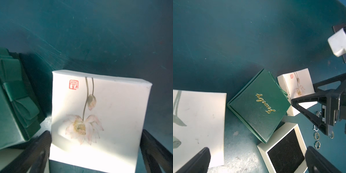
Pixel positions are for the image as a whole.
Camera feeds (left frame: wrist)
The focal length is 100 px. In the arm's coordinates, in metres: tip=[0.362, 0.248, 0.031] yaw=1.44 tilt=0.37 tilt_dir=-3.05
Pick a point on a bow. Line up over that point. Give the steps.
Bow: pixel (15, 90)
Where the gripper would land: (97, 140)
Error right in the image ≈ -0.074 m
Error up in the image ≈ 0.046 m
Image right, in the arm's axes = (cos(yaw), sin(yaw)) = (cos(1.44), sin(1.44)) = (0.130, 0.991)
Image up, in the arm's axes = (-sin(yaw), cos(yaw)) = (-0.991, 0.130)
Move = error right × image right + error up × image up = -0.074 × (0.130, 0.991) + 0.046 × (-0.991, 0.130) = (-0.055, -0.067) m
Target = tip + move = (0.362, 0.248) + (-0.055, -0.067) = (0.307, 0.181) m
Distance to move = √((-0.055)² + (-0.067)²) = 0.087 m
Lined up to begin with (within 0.02 m)? 0.087 ≥ 0.02, so no
